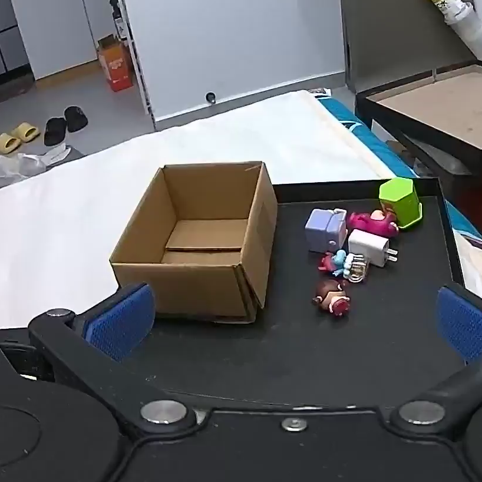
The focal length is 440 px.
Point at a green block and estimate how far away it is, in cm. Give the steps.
Pixel: (398, 193)
Edges: (392, 179), (409, 226)
Span in pixels = sqrt((409 - 392)^2 + (226 - 179)^2) = 50 px
Physical span: about 6.8 cm
Depth = focal length * physical span / span in pixels = 440 * 6.8 / 50 = 59.8 cm
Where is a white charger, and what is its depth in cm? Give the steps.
Pixel: (365, 244)
Edges: (348, 241), (397, 256)
Span in pixels = sqrt((397 - 348)^2 + (256 - 241)^2) = 51 px
Physical span: about 6.6 cm
Depth = focal length * physical span / span in pixels = 440 * 6.6 / 51 = 56.9 cm
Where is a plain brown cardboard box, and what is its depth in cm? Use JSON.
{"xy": [198, 236], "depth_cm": 61.3}
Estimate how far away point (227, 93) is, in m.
1.95
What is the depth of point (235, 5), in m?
1.74
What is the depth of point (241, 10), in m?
1.76
